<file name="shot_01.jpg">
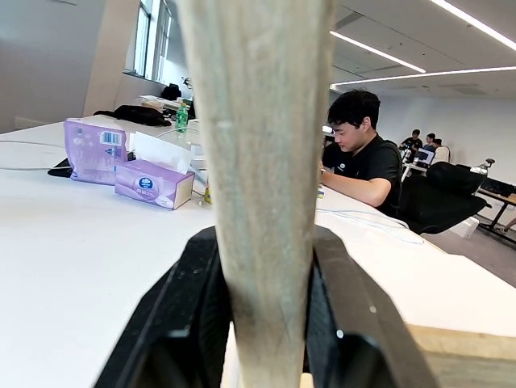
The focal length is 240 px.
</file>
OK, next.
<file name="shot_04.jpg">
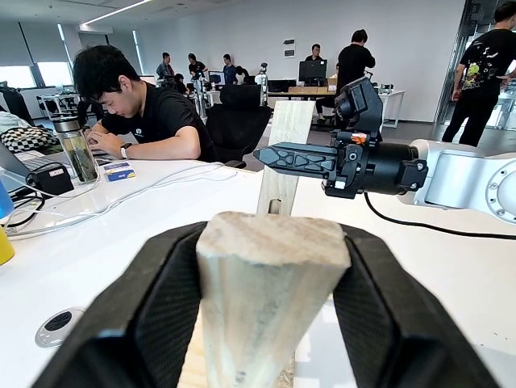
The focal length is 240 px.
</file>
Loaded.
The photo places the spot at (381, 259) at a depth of 0.065 metres.
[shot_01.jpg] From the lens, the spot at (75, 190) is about 0.444 metres away.
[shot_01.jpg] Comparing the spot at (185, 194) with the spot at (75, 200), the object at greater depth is the spot at (185, 194).
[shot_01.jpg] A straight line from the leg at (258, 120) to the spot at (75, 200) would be 0.480 metres long.
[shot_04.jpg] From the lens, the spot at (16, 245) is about 0.447 metres away.
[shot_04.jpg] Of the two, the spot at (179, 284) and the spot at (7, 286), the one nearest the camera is the spot at (179, 284).
